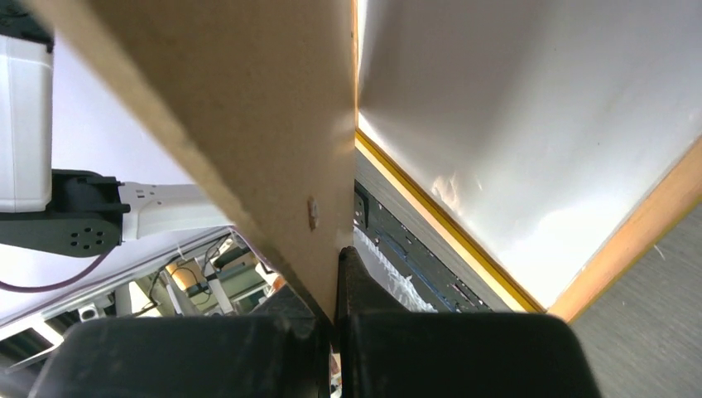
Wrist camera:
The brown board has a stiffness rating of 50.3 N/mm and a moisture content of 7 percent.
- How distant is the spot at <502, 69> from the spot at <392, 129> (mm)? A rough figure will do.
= 172
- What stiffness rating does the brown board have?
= 50.3 N/mm
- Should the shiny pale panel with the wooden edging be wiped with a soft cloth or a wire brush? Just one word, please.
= Cloth
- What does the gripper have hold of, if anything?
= It is gripping the edge of a flat brown board.
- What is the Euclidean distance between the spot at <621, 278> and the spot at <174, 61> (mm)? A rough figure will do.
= 279
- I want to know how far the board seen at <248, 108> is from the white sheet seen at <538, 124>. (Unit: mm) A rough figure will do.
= 232
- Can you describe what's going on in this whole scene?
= A black gripper is close up against a flat brown board, next to a shiny pale panel with wooden edging on a grey surface. A white and black robot arm reaches in from the left. The background is cluttered with cables and equipment.
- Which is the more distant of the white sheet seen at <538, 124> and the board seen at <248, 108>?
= white sheet
